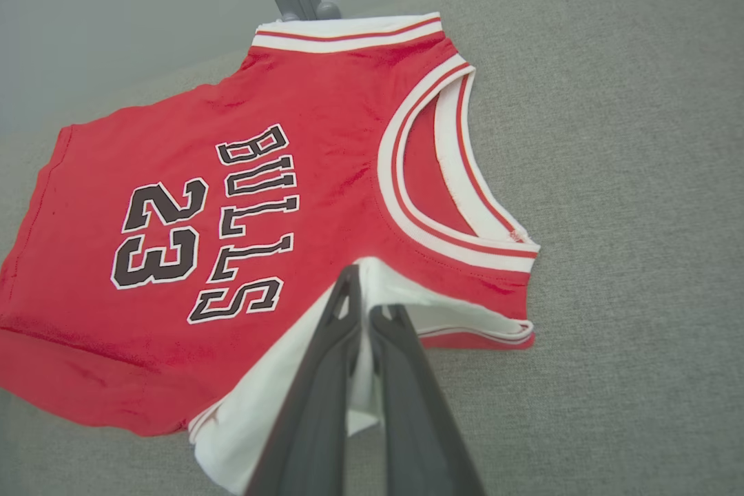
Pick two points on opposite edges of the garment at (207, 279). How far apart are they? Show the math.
True size ≈ 34.4 cm
Edge pixels: (0, 384), (470, 148)
Size in the image = √((470 − 0)² + (384 − 148)²) = 526 px
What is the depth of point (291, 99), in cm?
27.4
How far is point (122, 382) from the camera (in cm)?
21.7
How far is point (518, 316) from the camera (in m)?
0.180
